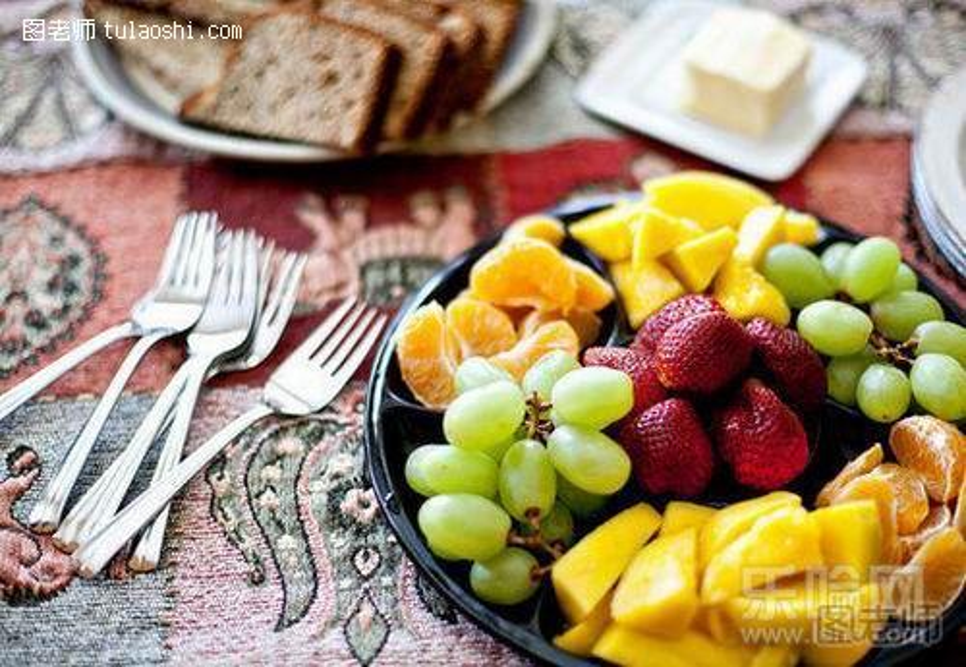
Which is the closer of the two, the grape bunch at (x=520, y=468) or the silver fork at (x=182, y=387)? grape bunch
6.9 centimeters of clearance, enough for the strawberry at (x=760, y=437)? Yes.
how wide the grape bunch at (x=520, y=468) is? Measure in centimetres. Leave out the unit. 8.7
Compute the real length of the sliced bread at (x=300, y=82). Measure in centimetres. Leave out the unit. 10.9
